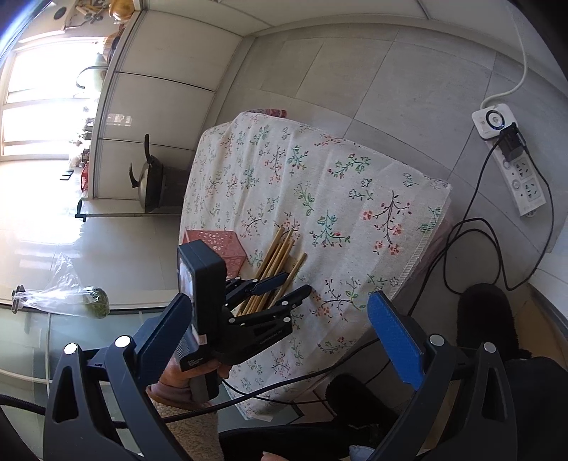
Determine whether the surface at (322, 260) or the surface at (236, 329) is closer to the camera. surface at (236, 329)
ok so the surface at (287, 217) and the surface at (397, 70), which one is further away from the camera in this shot surface at (397, 70)
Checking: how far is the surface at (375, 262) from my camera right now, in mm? 200
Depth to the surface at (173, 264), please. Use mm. 981
